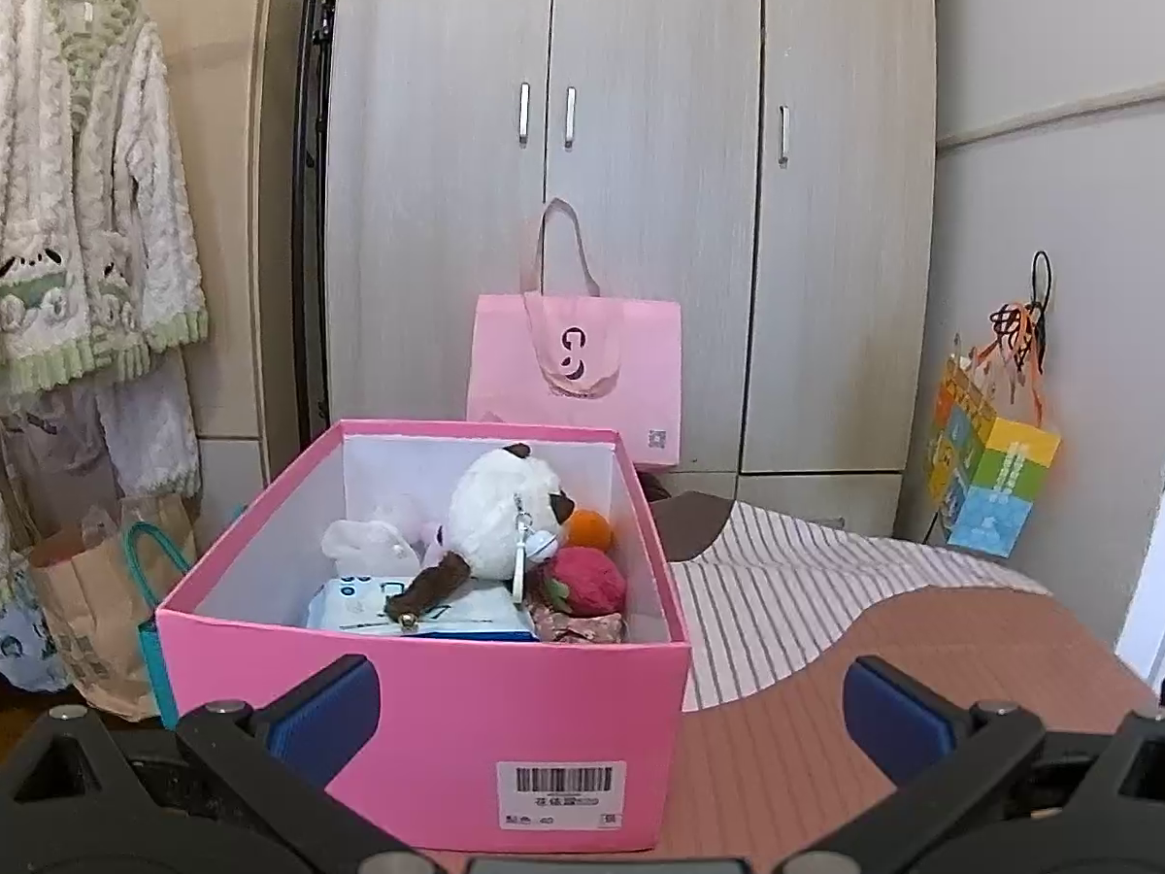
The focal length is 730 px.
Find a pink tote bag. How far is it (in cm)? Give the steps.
Pixel: (593, 359)
Edges: (479, 300), (681, 353)
Size in the image = √((681 - 479)² + (353 - 300)²) = 209 px
Actual size ≈ 31.6 cm
Depth = focal length × actual size / size in the image = 730 × 31.6 / 209 = 110.4 cm
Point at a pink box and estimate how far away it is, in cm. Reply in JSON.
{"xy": [463, 710], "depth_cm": 24.9}
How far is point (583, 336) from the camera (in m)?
1.068
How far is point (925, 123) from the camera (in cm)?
109.5
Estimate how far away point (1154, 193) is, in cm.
62.0
